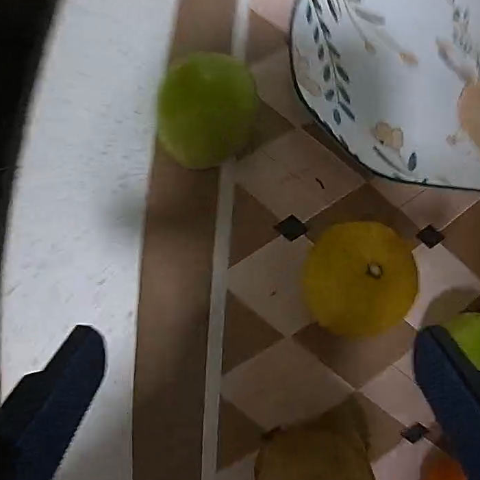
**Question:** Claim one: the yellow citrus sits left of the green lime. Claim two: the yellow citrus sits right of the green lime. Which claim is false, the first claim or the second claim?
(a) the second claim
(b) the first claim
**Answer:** b

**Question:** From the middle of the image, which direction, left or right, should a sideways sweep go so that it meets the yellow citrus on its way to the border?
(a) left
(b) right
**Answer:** b

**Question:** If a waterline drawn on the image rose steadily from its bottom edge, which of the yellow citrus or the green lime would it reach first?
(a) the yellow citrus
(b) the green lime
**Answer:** a

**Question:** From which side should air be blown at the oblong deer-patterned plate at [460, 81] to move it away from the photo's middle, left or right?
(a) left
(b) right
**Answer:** a

